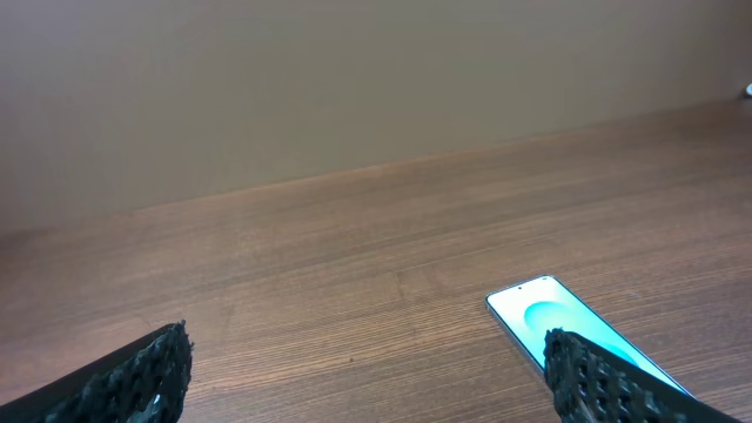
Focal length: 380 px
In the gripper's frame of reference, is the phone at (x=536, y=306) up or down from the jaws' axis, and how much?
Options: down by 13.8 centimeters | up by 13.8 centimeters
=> down by 13.8 centimeters
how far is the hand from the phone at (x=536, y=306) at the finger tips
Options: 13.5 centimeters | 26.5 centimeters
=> 26.5 centimeters
